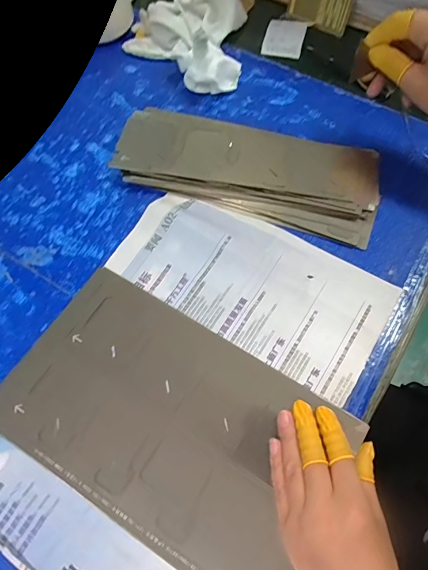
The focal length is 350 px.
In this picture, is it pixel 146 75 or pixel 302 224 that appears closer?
pixel 302 224

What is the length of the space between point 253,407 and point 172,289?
0.141 metres

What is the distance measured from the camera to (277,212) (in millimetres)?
383

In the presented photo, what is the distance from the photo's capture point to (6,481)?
0.292 meters

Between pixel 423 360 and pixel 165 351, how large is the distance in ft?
3.207

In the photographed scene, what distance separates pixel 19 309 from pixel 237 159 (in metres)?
0.277

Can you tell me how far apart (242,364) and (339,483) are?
12.8cm

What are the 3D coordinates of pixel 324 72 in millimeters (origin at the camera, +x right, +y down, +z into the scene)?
(145, -271, 481)

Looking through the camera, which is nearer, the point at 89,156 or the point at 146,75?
the point at 89,156

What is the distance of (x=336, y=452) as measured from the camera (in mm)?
253

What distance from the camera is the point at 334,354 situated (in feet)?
1.031

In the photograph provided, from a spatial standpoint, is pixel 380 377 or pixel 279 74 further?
pixel 279 74

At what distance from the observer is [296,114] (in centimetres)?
45.1

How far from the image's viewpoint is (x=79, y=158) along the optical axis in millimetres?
451

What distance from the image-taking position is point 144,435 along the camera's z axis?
0.983ft

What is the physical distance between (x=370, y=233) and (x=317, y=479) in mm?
252

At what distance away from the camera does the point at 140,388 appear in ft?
1.046

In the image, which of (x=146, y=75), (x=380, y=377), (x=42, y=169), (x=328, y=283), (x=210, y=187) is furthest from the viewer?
(x=146, y=75)

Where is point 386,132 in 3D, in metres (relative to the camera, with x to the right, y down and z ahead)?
(0.206, -0.178, 0.426)

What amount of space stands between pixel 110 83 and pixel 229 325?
1.201 ft

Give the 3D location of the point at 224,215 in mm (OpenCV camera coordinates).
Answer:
(13, -71, 388)

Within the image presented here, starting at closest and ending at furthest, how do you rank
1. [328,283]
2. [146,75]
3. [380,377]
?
[380,377]
[328,283]
[146,75]

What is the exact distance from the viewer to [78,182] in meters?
0.437
